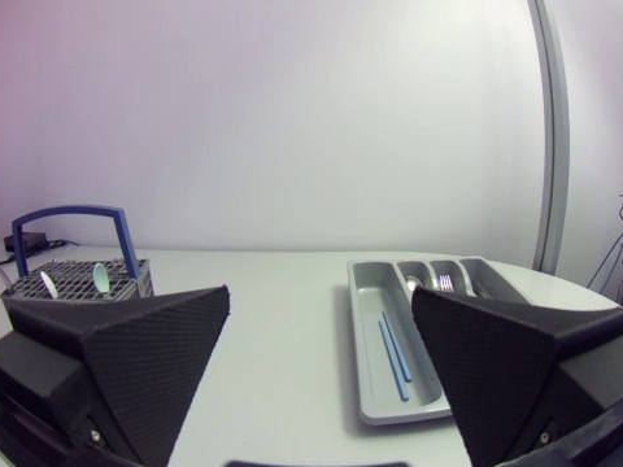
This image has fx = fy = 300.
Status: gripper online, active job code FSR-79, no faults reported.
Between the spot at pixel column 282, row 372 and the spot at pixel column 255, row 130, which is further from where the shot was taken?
The spot at pixel column 255, row 130
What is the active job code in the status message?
FSR-79
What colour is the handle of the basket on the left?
Dark blue
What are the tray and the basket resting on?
A white tabletop
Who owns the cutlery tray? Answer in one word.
Unknown
